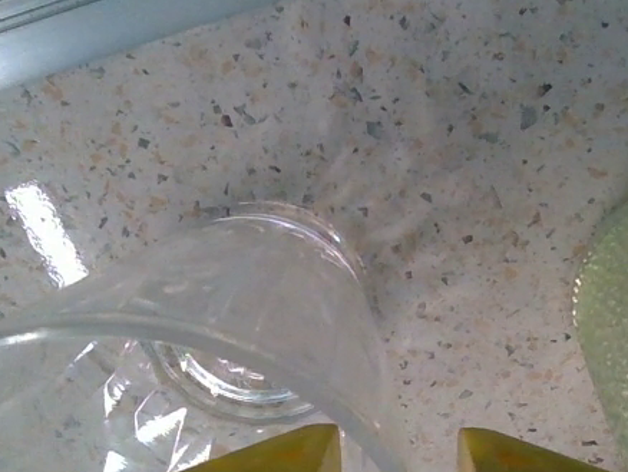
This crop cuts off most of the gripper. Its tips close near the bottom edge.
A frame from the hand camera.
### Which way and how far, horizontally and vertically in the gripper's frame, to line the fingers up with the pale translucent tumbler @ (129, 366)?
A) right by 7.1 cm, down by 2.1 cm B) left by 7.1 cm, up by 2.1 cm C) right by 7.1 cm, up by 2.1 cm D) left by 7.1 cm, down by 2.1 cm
D)

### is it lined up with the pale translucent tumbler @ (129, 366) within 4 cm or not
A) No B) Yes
A)

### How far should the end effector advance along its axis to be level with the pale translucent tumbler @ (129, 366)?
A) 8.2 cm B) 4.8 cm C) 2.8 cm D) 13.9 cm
B)

